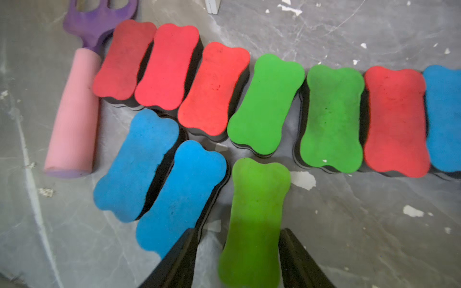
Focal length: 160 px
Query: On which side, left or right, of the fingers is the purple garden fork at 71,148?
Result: left
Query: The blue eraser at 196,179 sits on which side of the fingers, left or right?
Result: left
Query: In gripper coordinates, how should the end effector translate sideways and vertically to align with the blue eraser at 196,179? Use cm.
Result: 2.7 centimeters to the left / 2.1 centimeters up
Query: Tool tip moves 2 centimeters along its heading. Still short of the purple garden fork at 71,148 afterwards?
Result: yes
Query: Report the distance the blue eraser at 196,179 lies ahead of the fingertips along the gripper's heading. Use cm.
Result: approximately 2.4 centimeters
